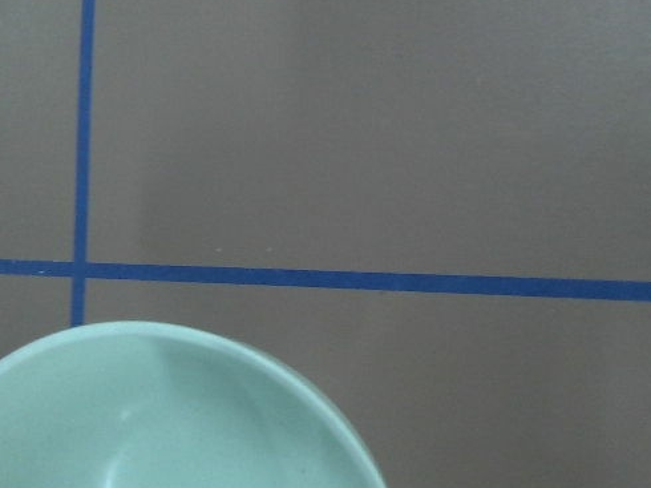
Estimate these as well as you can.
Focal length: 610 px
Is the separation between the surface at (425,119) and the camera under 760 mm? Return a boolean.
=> True
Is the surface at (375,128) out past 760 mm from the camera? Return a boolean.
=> False
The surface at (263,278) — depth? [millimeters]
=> 363 mm.
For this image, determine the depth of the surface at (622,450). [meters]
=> 0.30 m.
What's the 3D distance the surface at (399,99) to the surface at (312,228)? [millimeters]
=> 88 mm.
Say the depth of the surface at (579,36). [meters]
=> 0.32 m.
